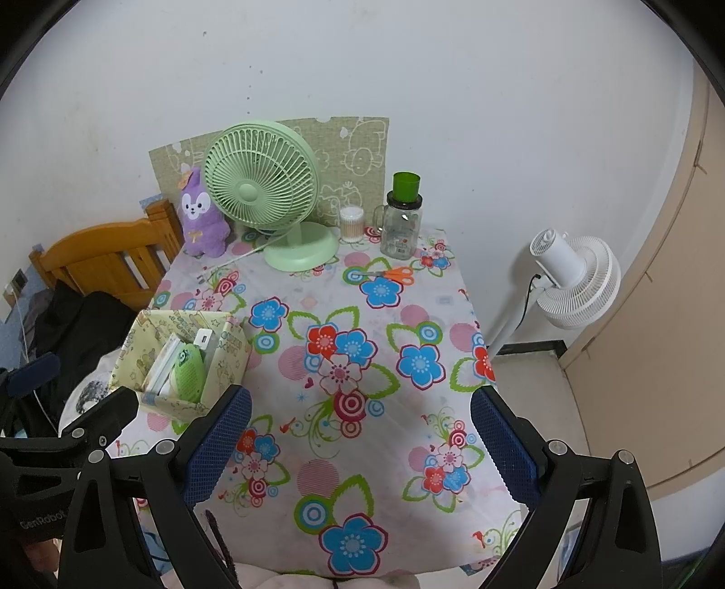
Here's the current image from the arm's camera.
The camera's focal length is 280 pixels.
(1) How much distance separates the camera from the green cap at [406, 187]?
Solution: Somewhere near 19.3 inches.
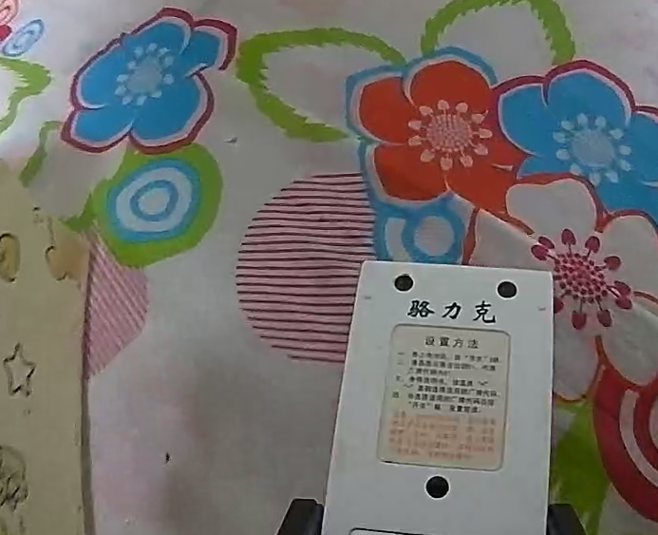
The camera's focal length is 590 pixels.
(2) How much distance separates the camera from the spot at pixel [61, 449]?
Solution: Somewhere near 5.9 inches.
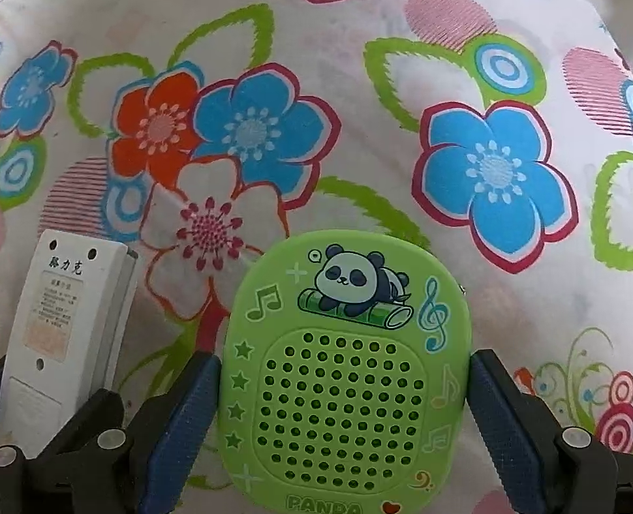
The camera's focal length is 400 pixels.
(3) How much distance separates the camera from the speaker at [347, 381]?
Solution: Somewhere near 4.4 inches.
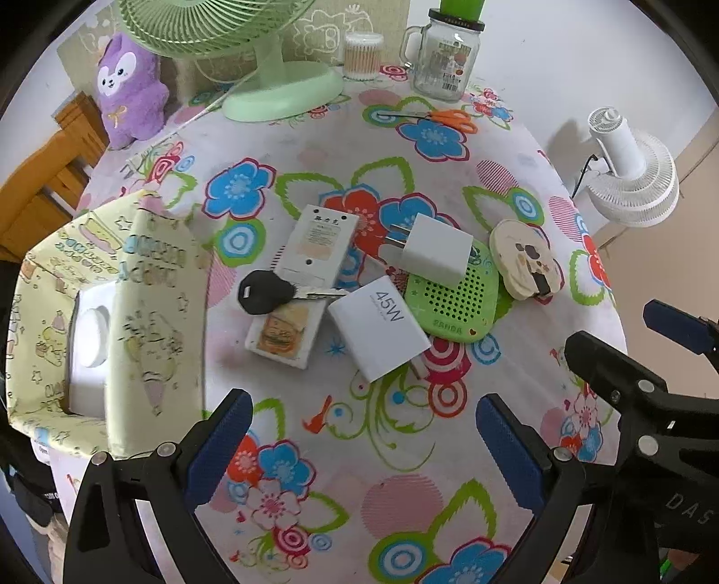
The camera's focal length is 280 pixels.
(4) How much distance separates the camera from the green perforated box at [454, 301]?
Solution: Somewhere near 7.8 inches.
